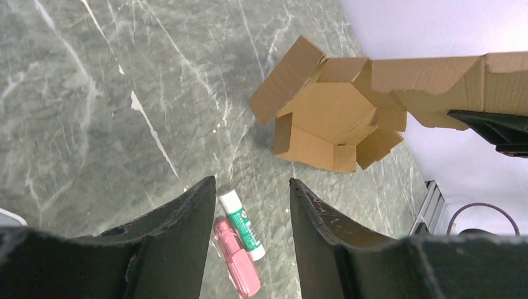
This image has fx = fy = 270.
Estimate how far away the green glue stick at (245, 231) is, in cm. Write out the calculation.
True span ≈ 8.1 cm
Endpoints: (226, 193), (259, 258)
Span in the image = √((259 − 226)² + (258 − 193)²) = 73 px
Distance from the camera = focal length × true span / span in the image = 270 × 8.1 / 73 = 30.0 cm
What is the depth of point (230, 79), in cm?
36.7
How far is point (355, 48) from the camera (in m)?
0.66
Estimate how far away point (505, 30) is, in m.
0.55
